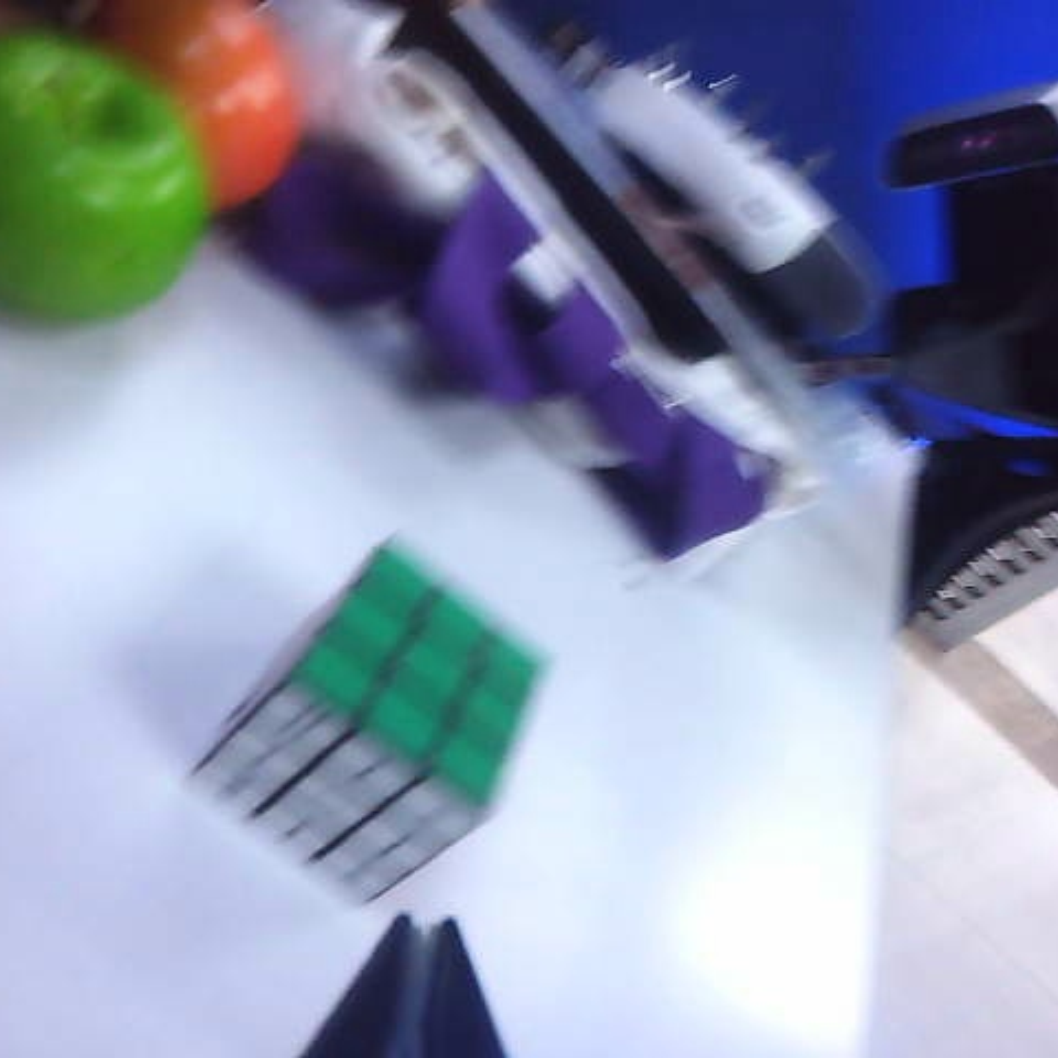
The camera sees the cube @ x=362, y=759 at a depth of 23 cm.
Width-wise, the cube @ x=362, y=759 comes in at 6 cm.
